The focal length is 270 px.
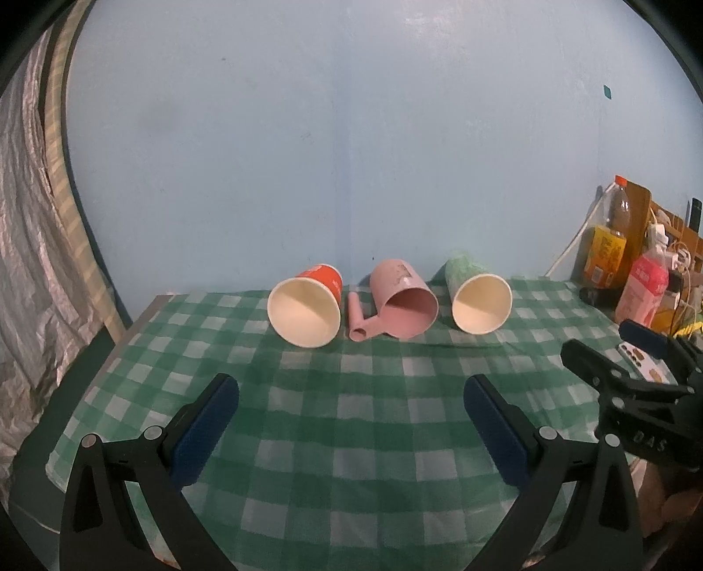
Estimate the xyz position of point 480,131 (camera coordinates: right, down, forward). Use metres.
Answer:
(0.205, -0.256, 0.327)

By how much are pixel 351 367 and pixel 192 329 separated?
23.9cm

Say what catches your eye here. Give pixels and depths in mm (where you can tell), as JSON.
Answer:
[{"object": "green checked cloth", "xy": [352, 439], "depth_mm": 215}, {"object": "green patterned paper cup", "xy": [477, 299], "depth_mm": 374}, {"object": "orange paper cup", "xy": [308, 308], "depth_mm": 344}, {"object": "curtain", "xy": [27, 264]}, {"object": "pink handled mug", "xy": [402, 303], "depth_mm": 364}]

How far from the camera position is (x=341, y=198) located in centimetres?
38.0

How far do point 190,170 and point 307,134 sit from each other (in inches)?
7.60

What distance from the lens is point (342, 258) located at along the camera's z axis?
1.412 feet

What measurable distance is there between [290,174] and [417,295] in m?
0.248

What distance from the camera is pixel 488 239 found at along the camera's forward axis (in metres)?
0.423

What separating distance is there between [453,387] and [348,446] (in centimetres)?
13.0

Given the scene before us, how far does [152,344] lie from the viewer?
31.1cm

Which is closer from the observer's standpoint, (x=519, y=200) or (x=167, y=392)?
(x=167, y=392)

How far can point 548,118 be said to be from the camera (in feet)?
0.979

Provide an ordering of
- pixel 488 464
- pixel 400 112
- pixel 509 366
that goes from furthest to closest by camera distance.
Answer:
pixel 400 112 > pixel 509 366 > pixel 488 464

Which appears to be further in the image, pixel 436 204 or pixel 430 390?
pixel 436 204

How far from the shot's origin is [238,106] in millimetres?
294

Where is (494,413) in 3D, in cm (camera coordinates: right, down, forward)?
(4.9, 4.0, 7.5)

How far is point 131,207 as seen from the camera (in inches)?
13.77

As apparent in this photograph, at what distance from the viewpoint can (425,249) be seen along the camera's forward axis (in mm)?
429
